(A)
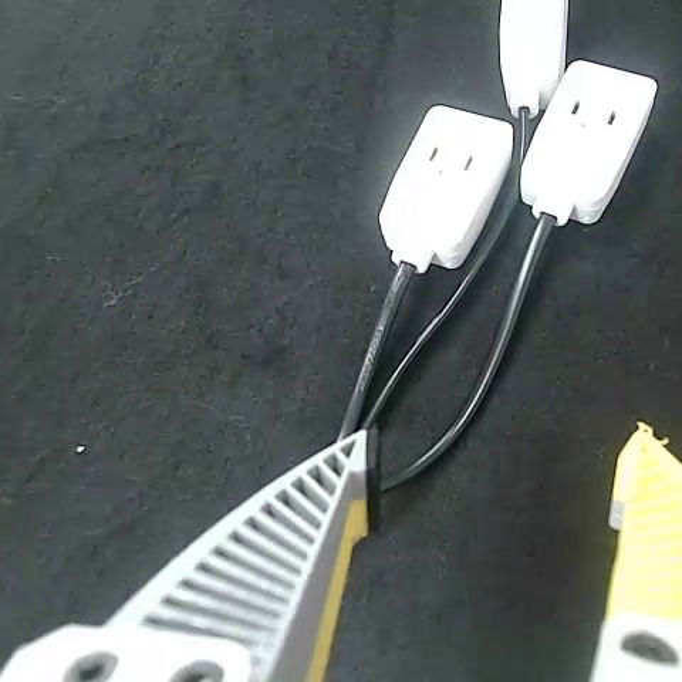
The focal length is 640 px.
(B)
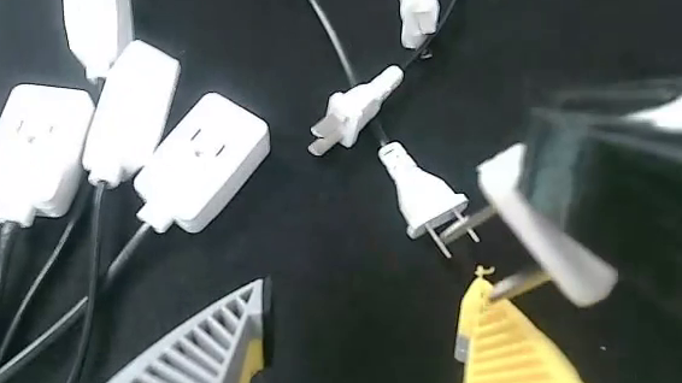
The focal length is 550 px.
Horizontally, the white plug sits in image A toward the right.
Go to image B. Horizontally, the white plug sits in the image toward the left.
